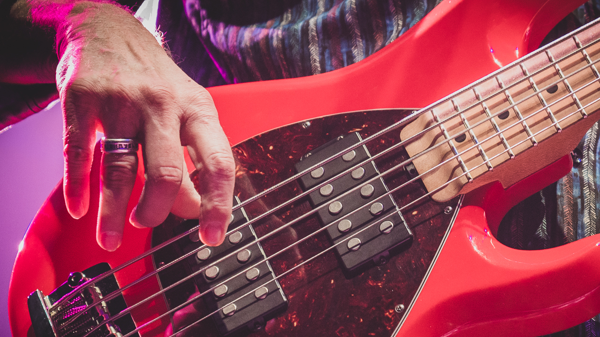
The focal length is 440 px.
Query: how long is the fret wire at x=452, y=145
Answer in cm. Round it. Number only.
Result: 7
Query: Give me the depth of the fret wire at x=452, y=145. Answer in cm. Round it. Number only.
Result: 35
